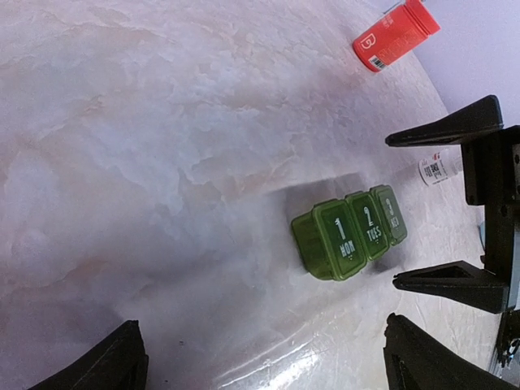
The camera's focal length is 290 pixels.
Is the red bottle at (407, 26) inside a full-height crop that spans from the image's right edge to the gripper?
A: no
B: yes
B: yes
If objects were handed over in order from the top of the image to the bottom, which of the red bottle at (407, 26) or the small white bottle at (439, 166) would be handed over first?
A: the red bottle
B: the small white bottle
A: the red bottle
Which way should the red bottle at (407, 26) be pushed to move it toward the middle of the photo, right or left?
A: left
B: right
A: left
